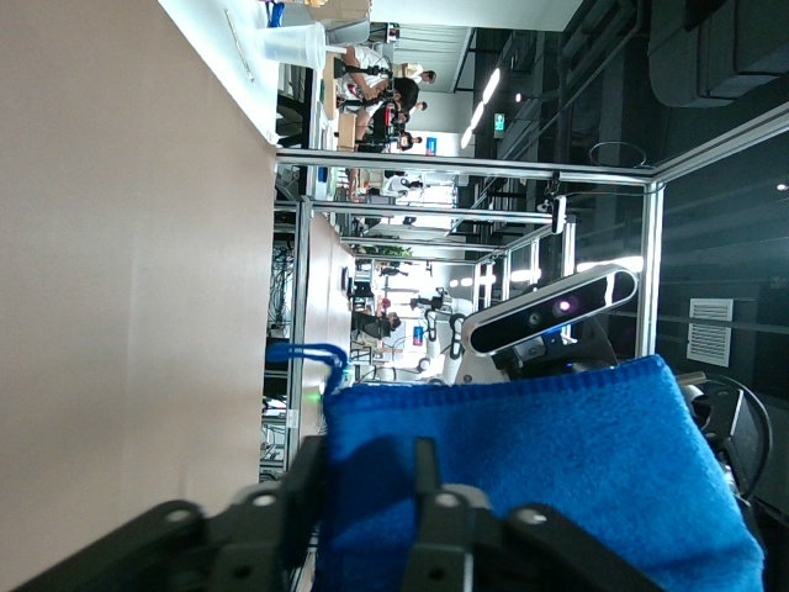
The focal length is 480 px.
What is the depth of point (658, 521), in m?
0.144
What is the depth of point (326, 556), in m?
0.137
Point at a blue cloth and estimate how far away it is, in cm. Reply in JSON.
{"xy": [604, 444], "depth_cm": 15.5}
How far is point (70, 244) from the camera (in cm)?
54.5
